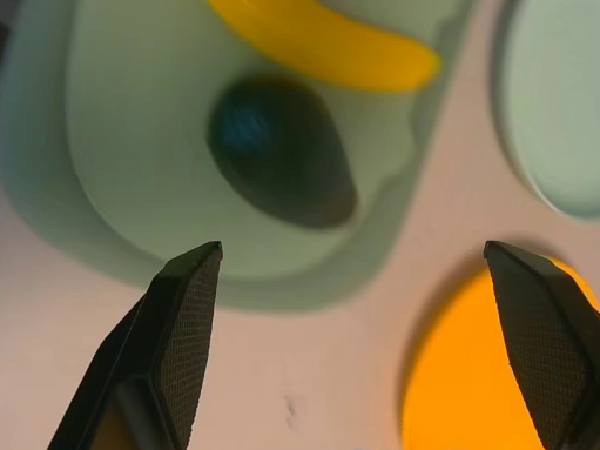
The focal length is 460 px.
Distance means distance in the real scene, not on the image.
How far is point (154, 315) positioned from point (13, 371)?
0.177m

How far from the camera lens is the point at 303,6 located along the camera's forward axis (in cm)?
22.7

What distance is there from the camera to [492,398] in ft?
1.053

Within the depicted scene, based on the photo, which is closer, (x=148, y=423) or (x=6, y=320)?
(x=148, y=423)

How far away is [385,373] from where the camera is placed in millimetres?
299

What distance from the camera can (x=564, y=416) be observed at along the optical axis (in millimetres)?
83

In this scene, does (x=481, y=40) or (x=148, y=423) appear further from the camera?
(x=481, y=40)

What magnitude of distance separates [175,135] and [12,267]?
9.7cm

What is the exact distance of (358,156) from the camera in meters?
0.268

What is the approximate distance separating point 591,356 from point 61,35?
9.08 inches

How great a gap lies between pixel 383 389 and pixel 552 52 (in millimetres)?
254

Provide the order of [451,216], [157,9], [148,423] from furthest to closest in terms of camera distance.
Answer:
1. [451,216]
2. [157,9]
3. [148,423]

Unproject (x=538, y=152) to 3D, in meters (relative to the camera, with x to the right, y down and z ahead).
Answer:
(0.166, -0.051, 0.314)

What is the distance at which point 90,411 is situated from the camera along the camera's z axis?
7.2 cm

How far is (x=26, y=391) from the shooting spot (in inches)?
8.87

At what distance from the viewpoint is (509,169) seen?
0.314 metres

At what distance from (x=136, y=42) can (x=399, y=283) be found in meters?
0.200

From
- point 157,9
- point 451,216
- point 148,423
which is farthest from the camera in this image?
point 451,216

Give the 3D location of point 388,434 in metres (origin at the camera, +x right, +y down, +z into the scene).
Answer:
(0.059, 0.141, 0.306)

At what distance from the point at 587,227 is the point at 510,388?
137 millimetres

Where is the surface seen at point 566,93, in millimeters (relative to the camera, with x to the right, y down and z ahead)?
(188, -93, 317)

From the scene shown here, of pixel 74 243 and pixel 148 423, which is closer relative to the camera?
pixel 148 423

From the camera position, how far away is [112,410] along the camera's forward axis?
7.5 cm
